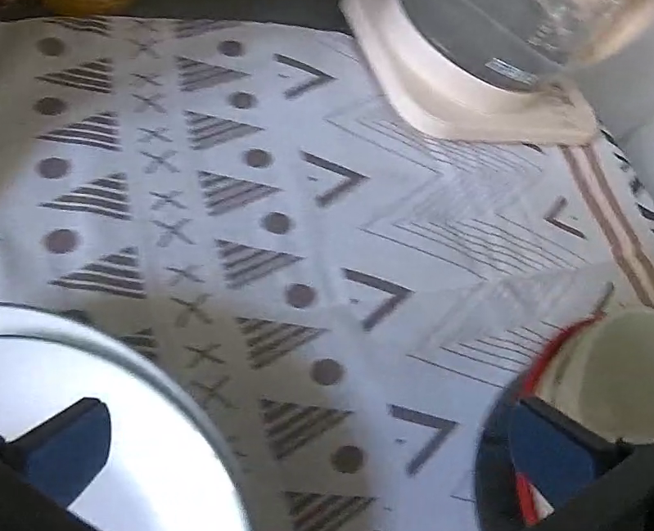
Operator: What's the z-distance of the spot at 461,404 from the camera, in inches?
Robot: 13.2
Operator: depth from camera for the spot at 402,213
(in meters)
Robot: 0.384
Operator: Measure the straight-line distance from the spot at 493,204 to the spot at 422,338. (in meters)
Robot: 0.130
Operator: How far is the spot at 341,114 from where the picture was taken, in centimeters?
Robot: 40.4
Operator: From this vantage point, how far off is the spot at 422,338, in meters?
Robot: 0.344
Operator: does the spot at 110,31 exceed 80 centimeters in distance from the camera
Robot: No.
